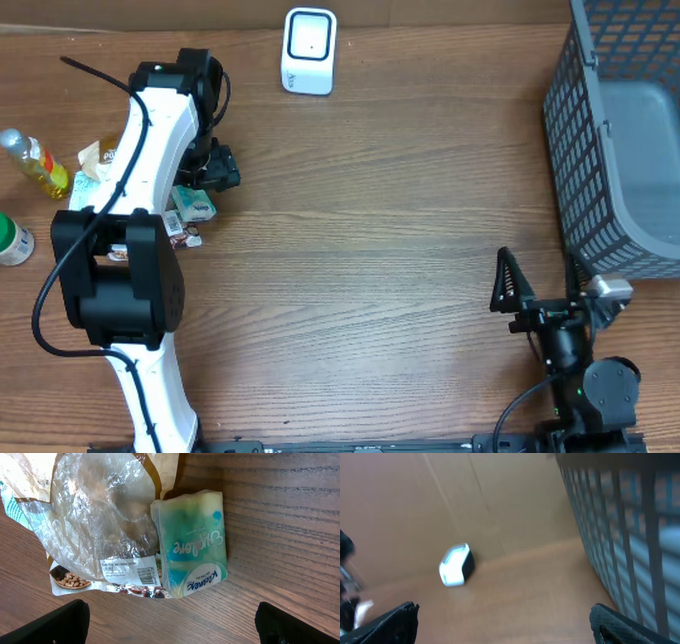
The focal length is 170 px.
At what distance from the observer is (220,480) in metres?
0.14

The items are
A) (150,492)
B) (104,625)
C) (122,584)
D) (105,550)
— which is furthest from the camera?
(104,625)

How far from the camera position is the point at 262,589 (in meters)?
0.16

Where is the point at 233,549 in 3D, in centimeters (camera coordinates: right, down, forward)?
(5.5, 0.1, 15.3)

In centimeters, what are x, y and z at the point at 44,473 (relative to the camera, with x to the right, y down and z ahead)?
(-8.4, -5.1, 11.4)

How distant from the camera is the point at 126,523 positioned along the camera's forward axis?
5.29 inches

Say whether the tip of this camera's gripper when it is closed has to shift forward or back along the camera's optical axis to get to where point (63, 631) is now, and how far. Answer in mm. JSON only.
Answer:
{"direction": "back", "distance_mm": 18}

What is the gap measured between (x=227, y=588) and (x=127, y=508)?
4.71 inches

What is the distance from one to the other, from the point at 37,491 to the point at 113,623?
0.20m

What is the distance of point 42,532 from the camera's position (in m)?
0.13

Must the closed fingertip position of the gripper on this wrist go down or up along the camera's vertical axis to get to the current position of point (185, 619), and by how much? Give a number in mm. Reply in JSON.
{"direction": "down", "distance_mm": 50}

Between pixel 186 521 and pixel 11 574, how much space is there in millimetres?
317

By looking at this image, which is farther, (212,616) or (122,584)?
(212,616)

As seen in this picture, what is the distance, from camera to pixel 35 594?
0.28 m

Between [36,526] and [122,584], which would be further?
[122,584]

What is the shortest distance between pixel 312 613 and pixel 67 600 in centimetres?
30.3

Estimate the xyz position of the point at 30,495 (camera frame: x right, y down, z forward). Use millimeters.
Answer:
(-97, -37, 118)

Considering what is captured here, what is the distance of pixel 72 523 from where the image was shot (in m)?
0.13

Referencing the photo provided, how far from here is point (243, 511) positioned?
0.14 m

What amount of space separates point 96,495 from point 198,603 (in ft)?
0.47

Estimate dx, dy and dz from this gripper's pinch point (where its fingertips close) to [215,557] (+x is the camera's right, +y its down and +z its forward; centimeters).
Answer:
(3.5, -2.7, 3.7)

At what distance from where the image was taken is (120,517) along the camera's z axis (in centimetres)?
13.2

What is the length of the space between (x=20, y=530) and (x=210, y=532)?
254 millimetres

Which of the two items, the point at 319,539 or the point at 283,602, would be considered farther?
the point at 283,602

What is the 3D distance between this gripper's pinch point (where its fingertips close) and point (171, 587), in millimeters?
33

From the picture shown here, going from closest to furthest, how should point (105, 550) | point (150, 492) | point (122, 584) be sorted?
point (150, 492)
point (105, 550)
point (122, 584)

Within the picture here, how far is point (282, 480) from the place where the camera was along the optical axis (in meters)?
0.12
